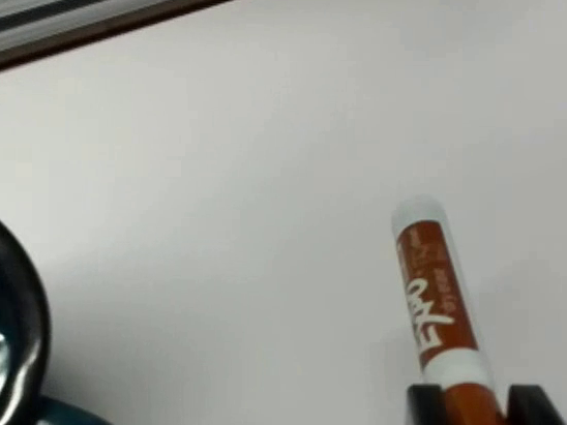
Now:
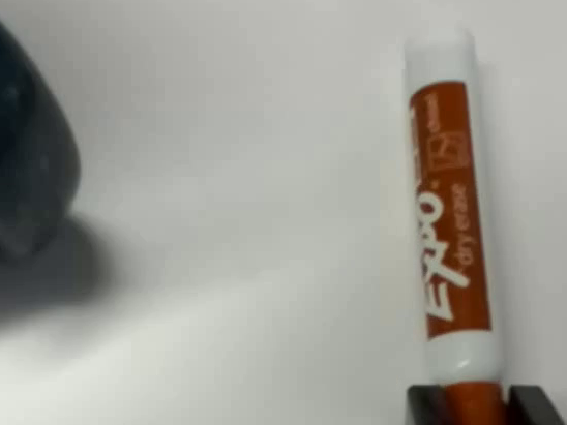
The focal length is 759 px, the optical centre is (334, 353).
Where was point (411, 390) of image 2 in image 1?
on the gripper
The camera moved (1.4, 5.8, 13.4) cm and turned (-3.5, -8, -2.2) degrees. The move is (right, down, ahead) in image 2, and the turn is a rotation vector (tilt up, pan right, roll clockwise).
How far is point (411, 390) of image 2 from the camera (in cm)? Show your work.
Match in image 1: it moves with the camera, so can't triangulate
Estimated depth ≈ 16.6 cm
